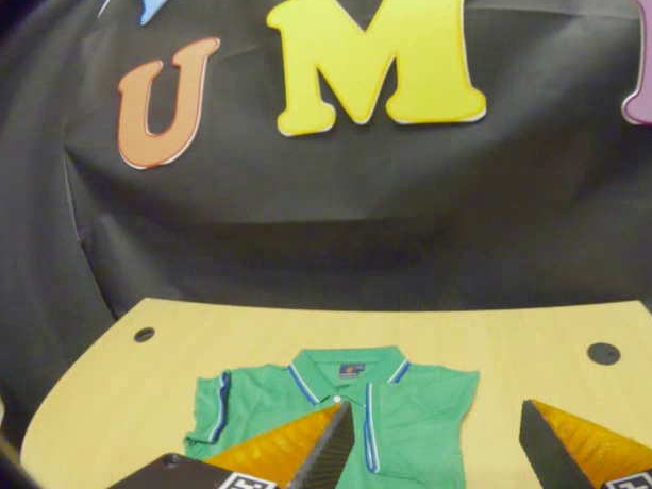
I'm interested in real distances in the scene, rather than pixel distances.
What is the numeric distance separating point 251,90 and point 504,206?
1.596ft

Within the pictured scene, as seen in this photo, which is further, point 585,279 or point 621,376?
point 585,279

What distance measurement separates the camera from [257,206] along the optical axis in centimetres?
62.0

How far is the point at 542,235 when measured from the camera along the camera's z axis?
0.462m

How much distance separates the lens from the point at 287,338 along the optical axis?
55.5 centimetres

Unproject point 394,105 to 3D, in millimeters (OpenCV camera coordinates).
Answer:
(87, -233, 461)

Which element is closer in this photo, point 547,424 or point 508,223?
point 547,424

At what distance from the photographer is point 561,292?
0.489 meters

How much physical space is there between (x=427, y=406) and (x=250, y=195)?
1.593ft

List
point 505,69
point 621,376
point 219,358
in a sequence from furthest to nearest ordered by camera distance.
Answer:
point 219,358, point 505,69, point 621,376

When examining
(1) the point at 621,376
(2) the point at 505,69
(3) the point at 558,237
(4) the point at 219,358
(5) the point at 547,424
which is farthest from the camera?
(4) the point at 219,358

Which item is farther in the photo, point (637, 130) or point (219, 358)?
point (219, 358)

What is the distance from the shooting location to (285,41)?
1.591 ft

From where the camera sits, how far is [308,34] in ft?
1.530

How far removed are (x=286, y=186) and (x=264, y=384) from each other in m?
0.358

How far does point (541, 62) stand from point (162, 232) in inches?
32.27

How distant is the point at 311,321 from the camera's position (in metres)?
0.595

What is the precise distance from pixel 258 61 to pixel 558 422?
0.654 meters

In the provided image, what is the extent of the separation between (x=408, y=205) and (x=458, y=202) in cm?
7.9

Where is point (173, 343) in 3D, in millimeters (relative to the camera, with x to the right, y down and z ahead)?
(-305, 199, 580)

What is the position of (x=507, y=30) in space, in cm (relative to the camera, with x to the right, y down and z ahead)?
(22.2, -35.9, 34.6)

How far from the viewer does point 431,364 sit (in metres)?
0.433

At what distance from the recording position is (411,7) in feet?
1.273
